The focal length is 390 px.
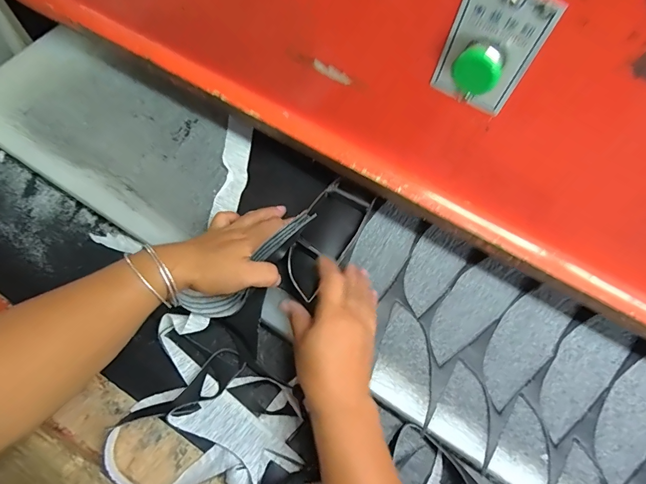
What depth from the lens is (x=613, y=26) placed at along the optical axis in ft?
0.749

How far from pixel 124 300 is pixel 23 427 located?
115 millimetres

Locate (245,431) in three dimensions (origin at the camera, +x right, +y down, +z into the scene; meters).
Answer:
(-0.079, 0.192, 0.392)

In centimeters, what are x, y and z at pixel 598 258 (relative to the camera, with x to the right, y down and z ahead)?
(26.2, 1.5, 36.9)

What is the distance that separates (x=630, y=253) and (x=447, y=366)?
0.201 meters

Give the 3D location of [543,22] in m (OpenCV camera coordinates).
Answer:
(0.139, -0.138, 0.244)

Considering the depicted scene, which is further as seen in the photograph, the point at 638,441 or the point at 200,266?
the point at 638,441

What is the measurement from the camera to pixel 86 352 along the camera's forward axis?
0.318 metres

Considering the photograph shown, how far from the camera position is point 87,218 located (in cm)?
49.9

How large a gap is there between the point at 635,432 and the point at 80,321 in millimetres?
543

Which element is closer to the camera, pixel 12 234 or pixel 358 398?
pixel 358 398

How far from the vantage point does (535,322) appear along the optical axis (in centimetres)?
44.4

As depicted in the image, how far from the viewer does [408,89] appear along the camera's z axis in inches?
15.45

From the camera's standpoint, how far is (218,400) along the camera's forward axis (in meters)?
0.410

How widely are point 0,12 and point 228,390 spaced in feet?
2.014

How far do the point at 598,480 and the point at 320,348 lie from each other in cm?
30.7

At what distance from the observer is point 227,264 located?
363 mm

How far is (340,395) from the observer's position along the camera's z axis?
0.337 m

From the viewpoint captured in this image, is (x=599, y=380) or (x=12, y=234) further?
(x=12, y=234)

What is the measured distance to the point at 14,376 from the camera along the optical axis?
0.288 metres

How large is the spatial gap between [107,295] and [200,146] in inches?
10.14

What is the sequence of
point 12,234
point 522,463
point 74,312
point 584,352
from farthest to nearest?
point 12,234 → point 584,352 → point 522,463 → point 74,312

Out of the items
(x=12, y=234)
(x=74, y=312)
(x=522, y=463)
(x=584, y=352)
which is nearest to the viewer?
(x=74, y=312)
